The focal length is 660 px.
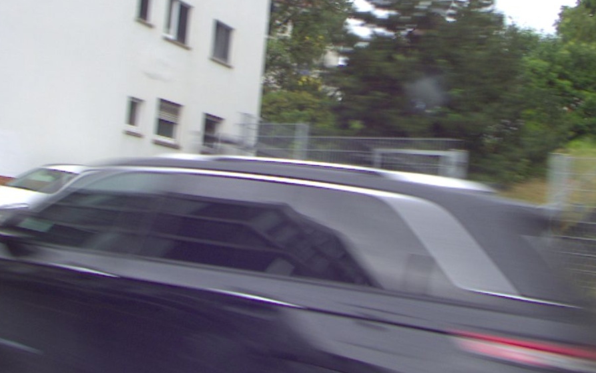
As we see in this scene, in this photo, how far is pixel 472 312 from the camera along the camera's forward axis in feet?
7.78

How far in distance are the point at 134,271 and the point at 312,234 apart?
2.91ft

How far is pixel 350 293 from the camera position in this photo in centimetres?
264

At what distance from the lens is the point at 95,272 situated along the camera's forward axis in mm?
3098

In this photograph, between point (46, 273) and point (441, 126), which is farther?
point (441, 126)

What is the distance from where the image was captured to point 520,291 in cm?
238

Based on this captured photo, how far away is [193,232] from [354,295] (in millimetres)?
851

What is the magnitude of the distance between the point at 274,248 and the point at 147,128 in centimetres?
1526

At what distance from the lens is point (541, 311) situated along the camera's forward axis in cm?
232

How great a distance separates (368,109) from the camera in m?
12.7

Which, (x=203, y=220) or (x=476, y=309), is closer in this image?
(x=476, y=309)

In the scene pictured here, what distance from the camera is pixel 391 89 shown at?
13620mm

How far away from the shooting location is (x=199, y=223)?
3.04 meters

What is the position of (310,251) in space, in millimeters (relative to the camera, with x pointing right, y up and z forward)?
(50, -269, 2813)

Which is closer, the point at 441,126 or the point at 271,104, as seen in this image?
the point at 441,126

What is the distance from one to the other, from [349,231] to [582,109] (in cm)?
3545

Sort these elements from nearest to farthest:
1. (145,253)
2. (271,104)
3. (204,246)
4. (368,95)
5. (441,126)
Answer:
(204,246)
(145,253)
(368,95)
(441,126)
(271,104)

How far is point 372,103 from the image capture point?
481 inches

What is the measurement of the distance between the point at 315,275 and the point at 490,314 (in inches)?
28.7

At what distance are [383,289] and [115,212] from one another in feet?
7.87

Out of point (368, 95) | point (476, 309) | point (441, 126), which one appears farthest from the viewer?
point (441, 126)

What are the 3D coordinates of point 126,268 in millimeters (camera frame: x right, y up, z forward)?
(-818, -376, 3077)

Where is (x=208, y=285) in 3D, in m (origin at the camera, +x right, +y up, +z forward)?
(-0.41, -0.43, 2.93)
